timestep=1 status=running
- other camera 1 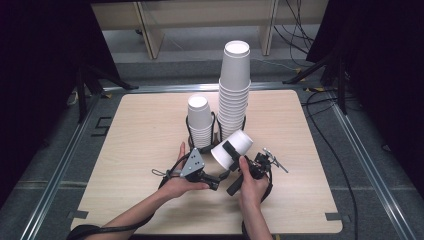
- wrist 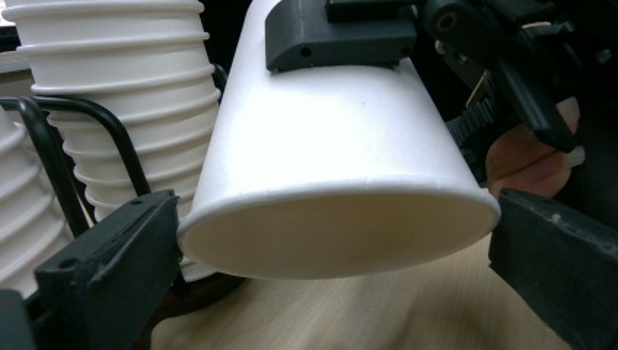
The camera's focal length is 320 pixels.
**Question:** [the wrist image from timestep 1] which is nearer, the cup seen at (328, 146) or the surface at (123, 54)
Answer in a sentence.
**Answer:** It looks like the cup seen at (328, 146) is nearer.

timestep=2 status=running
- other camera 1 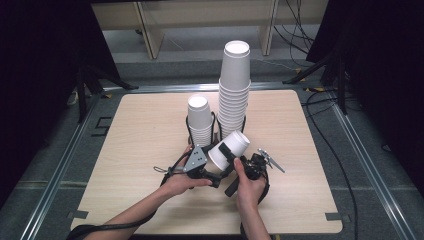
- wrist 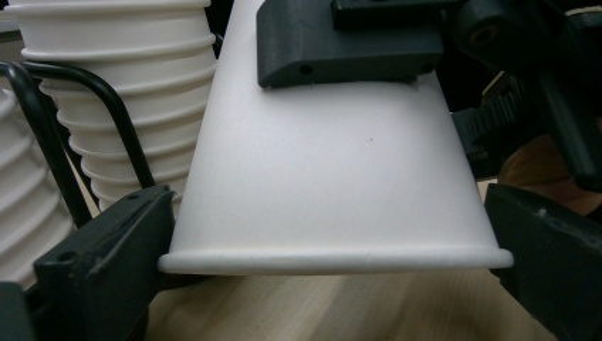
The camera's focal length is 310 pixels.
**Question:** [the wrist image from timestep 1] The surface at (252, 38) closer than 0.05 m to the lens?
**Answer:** No.

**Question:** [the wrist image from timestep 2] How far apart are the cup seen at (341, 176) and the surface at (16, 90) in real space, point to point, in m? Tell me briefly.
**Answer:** Somewhere around 0.120 m.

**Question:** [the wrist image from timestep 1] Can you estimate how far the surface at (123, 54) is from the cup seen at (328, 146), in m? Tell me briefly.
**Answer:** About 0.117 m, straight-line.

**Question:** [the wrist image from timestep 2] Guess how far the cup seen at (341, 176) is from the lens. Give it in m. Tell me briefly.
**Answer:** About 0.060 m from the camera.

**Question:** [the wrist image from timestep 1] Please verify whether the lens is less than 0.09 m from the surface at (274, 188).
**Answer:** Yes.

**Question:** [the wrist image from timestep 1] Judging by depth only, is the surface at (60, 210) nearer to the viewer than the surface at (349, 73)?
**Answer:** No.

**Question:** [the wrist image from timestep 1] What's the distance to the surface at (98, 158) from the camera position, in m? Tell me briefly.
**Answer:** 0.144 m.

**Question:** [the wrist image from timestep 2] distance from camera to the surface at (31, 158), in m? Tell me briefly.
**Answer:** 0.111 m, roughly.

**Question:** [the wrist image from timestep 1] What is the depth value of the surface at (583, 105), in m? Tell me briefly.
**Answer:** Estimated at 0.104 m.

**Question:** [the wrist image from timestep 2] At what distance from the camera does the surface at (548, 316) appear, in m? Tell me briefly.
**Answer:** About 0.062 m from the camera.

